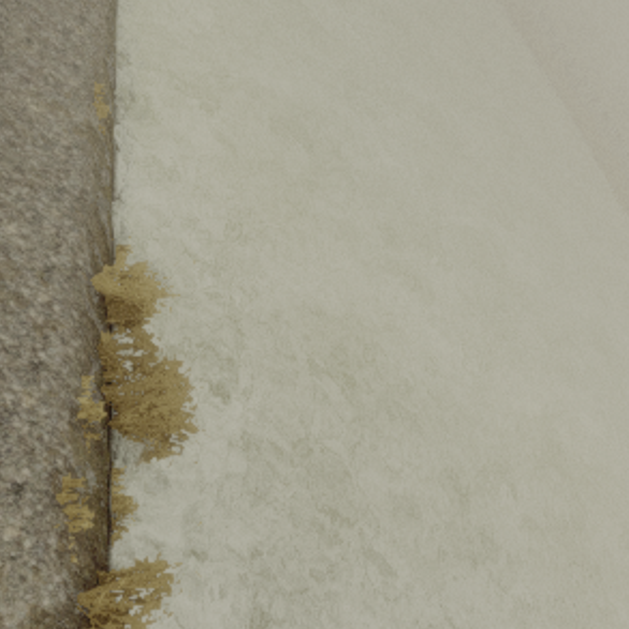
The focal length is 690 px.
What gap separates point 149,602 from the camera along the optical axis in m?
4.75

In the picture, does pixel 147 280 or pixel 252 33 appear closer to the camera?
pixel 147 280

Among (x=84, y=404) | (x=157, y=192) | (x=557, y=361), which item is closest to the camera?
(x=84, y=404)

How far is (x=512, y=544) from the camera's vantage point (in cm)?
955

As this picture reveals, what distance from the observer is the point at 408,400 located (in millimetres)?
10296

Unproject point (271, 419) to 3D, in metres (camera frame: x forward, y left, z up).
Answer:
(8.08, 0.44, -1.25)

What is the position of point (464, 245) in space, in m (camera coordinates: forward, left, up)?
(16.18, -3.63, 1.58)

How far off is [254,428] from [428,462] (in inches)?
117

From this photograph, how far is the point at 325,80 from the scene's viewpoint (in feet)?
53.7

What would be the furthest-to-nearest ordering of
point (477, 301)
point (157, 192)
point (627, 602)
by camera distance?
1. point (477, 301)
2. point (627, 602)
3. point (157, 192)

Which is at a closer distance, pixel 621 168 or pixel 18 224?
pixel 18 224

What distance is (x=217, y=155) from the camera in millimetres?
11224

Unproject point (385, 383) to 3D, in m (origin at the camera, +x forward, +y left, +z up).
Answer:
(10.18, -1.10, -1.05)

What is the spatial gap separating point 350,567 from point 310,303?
163 inches

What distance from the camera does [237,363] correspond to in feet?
27.4

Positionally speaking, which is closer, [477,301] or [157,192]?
[157,192]

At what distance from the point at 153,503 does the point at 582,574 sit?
744cm

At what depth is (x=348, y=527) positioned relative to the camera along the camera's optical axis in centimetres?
769

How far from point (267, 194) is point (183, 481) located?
5886 mm

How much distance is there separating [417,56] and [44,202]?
19.4m

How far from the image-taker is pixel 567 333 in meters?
17.3
